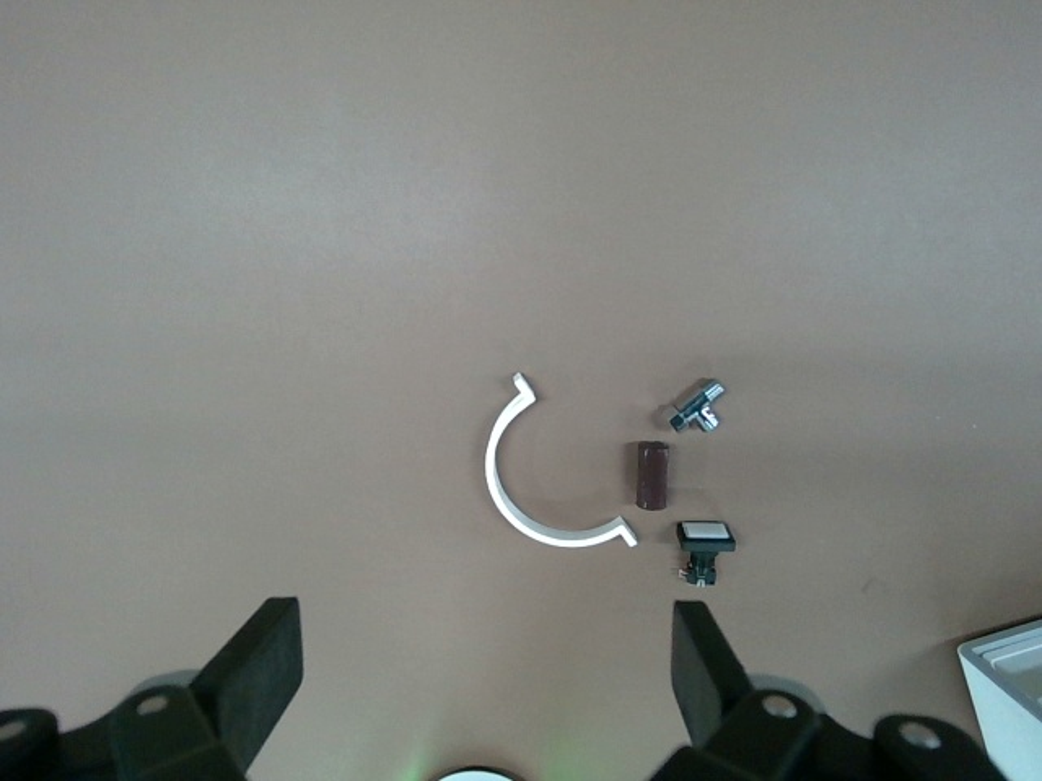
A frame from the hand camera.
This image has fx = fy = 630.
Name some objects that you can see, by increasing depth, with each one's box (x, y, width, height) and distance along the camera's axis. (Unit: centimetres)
dark brown cylinder: [635, 441, 34, 70]; 59.4 cm
white curved plastic piece: [485, 373, 152, 175]; 61.7 cm
black plastic part: [676, 522, 60, 64]; 62.0 cm

